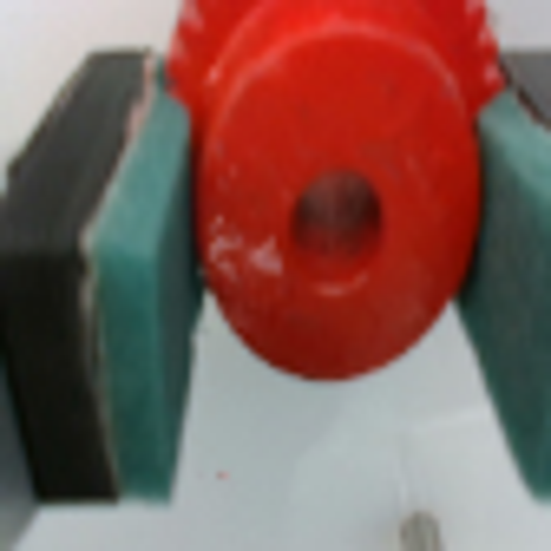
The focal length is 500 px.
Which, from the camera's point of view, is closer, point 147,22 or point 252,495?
point 147,22

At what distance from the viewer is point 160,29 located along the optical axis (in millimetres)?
241

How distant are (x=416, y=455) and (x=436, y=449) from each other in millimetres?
15

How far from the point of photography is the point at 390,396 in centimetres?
30.8

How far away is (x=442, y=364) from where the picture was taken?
0.994 ft

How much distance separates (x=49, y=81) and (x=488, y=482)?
1.305 feet

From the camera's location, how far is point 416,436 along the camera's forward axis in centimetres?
32.1

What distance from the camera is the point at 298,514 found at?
33.7 cm

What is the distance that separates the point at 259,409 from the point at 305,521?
10.8 cm

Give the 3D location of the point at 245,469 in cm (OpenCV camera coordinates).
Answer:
(-2.2, 13.0, 32.0)

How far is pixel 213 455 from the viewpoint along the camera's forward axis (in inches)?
12.41

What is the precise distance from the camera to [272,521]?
1.115 feet

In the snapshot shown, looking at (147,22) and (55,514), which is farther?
(55,514)

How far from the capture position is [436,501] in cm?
34.5

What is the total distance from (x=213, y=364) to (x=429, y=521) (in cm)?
21.4

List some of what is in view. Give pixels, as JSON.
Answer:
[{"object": "red gear", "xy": [324, 206]}]

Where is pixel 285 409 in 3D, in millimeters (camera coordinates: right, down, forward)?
(4, 84, 304)
